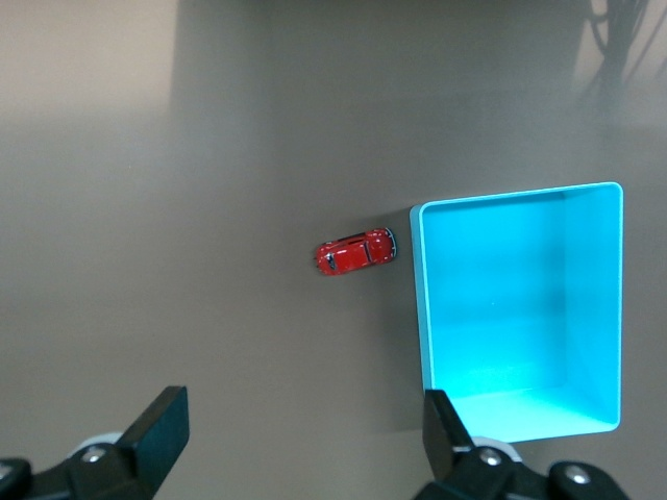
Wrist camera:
Question: need distance point (392, 207) to the toy at (355, 252)
Report lengths in cm. No need to be exact. Write numbers in words.
Answer: Eight centimetres

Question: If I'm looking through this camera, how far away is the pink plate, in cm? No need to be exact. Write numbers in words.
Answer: Not found

Question: Camera-to-point (9, 301) range, in cm? No need to be exact. Write numbers in words.
Answer: Fifty-four centimetres

Question: Work out how far the box is from the camera's viewpoint. Report lengths in cm. No need to be exact. Write numbers in words.
Answer: Fifty-seven centimetres

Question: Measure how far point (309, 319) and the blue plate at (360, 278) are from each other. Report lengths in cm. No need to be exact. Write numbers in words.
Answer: Not in frame

